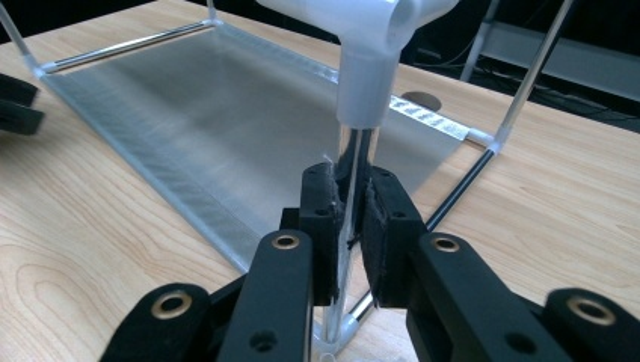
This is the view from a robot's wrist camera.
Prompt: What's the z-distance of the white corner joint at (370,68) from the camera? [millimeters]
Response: about 74 millimeters

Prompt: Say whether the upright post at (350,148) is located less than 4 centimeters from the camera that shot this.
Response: no

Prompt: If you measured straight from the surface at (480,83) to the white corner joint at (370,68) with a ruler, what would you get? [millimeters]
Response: about 1925 millimeters

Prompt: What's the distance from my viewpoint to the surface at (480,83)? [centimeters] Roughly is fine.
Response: about 173 centimeters

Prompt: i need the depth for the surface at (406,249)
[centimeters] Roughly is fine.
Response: about 8 centimeters

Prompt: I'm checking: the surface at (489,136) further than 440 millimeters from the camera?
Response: no

